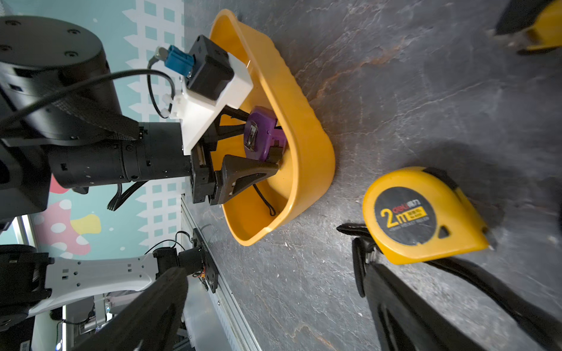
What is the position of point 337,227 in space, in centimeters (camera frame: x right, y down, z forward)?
(5.4, 4.7, 19.5)

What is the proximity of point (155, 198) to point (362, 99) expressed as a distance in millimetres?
804

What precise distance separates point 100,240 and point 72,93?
2.572 ft

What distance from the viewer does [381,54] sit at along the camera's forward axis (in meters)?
0.156

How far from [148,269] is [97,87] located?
42.4 centimetres

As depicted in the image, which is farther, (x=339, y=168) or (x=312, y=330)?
(x=312, y=330)

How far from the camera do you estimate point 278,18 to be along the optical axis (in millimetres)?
246

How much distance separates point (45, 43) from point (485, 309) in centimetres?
32.5

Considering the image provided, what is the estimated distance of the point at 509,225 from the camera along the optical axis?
0.114 m

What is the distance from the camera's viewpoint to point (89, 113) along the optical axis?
14.5 cm

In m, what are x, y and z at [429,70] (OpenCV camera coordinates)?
(0.099, -0.066, 0.134)

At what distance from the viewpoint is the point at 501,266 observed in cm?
11.9

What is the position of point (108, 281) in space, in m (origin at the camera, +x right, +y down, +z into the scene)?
(-0.326, 0.186, 0.371)

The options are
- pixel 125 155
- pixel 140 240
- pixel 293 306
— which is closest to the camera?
pixel 125 155

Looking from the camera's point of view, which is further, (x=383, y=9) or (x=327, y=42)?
(x=327, y=42)

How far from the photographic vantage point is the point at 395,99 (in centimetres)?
15.2

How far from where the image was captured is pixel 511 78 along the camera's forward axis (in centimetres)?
10.7

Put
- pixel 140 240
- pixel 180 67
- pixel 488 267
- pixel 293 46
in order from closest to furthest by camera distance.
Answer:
pixel 488 267
pixel 180 67
pixel 293 46
pixel 140 240

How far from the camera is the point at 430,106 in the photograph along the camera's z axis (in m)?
0.135

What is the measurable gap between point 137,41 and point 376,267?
0.788 m

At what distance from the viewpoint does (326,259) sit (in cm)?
22.0

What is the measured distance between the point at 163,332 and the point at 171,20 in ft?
2.593

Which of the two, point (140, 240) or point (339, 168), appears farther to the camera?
point (140, 240)
